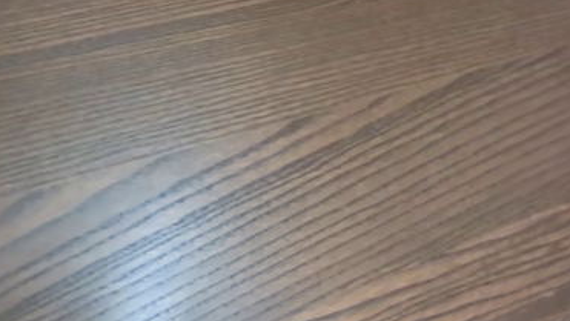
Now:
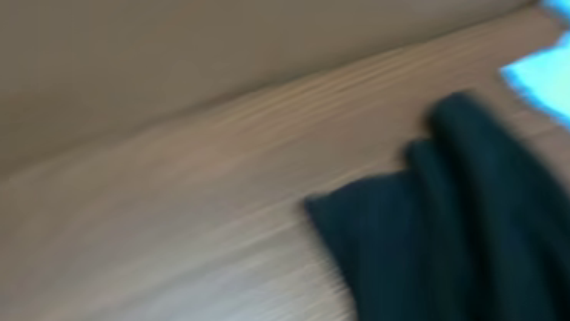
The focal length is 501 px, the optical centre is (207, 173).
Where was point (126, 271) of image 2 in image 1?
[54, 17]
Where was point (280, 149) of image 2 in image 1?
out of view
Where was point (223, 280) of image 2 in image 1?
[172, 47]
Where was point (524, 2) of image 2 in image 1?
out of view
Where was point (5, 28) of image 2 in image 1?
out of view
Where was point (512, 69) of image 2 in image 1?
out of view
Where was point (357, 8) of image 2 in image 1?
out of view
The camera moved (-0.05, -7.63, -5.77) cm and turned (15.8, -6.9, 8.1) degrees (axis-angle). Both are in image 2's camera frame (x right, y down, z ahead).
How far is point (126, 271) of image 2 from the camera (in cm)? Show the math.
In image 1: (54, 17)
Lens distortion: small
Without the rotation = (54, 17) rotated by (-15.8, 6.9, -8.1) degrees = (113, 179)
Parallax in y = 179 − 271 = -92 px
Pixels from centre = 179 − 173 = 6 px
Depth = (focal length × move down − pixels from centre × move ahead) ÷ parallax = (501 × (-7.63) − 6 × (-5.77)) ÷ (-92) = (-3822.63 − (-34.62)) ÷ (-92) = -3788.01 ÷ (-92) = 41.2 cm
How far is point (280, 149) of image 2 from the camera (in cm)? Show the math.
In image 1: out of view, so can't triangulate
Depth ≈ 49.7 cm
